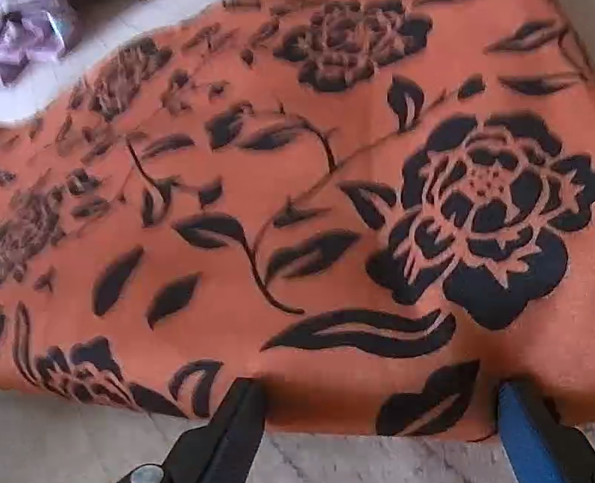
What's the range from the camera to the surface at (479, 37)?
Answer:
~0.148 metres
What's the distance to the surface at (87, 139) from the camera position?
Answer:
~0.246 metres
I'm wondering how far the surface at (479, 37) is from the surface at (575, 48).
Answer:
~0.036 metres
